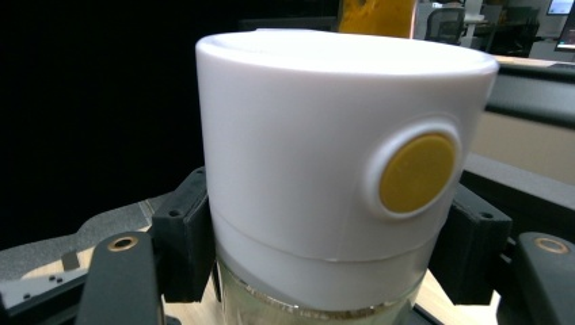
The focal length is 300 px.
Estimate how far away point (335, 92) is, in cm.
4.6
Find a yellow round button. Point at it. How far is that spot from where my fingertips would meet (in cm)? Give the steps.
Where the fingertips would meet: at (310, 179), depth: about 11.2 cm
Yellow round button: at (415, 175), depth: about 5.4 cm
Forward = object depth - fingertip depth = 5.4 - 11.2 = -5.8 cm
Right of the fingertips: about 1.5 cm
Down from the fingertips: about -0.4 cm
Total distance = sqrt(forward^2 + right^2 + down^2) = sqrt((-5.8)^2 + 1.5^2 + (-0.4)^2) = 6.0 cm
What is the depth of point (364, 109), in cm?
4.7
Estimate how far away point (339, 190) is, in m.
0.053
